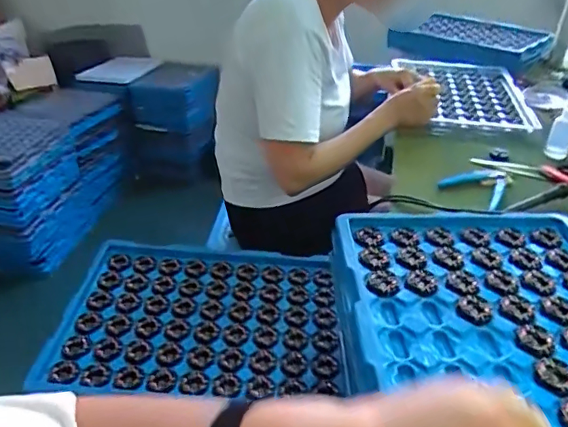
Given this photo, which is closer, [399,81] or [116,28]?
[399,81]

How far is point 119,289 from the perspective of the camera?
702 mm

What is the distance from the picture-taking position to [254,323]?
662 mm

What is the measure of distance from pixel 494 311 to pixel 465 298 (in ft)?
0.092

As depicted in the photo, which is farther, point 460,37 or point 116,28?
point 116,28

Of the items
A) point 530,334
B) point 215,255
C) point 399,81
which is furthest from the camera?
point 399,81

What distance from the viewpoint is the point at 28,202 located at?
1.676 m

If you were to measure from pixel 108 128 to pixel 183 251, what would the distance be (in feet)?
4.937

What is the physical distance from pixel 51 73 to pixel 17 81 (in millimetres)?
194

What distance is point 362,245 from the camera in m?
0.544

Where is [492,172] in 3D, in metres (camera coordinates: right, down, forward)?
(0.328, -0.064, 0.788)

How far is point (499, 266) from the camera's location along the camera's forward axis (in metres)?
0.519

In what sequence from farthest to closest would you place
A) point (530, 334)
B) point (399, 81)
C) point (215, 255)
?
point (399, 81), point (215, 255), point (530, 334)

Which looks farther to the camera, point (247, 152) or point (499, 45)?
point (499, 45)

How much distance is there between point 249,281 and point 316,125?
11.71 inches

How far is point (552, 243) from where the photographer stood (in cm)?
55.1

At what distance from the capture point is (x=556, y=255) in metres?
0.535

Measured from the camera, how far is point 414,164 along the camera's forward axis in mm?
963

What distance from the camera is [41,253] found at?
1755mm

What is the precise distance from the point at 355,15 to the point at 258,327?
2.060ft

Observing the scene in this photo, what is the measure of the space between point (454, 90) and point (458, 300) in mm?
731

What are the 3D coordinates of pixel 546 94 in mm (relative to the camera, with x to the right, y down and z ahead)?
(572, -258, 1094)

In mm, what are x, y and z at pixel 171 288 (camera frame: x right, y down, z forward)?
(-158, 106, 707)
